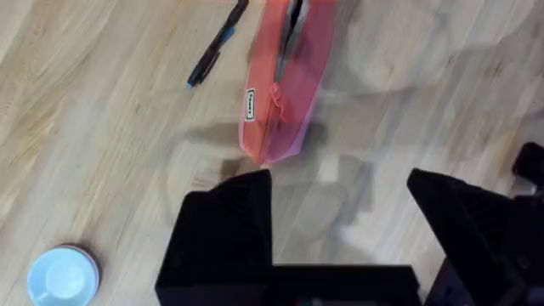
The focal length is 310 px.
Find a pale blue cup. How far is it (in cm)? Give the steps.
Position in the image: (62, 276)
Edge pixels: (27, 275), (99, 275)
Size in the image = 99 - 27 = 72 px
Actual size ≈ 8.2 cm
Distance = focal length * actual size / size in the image = 310 * 8.2 / 72 = 35.3 cm
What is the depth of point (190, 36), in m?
0.389
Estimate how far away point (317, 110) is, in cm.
39.4
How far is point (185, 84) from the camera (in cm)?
38.8
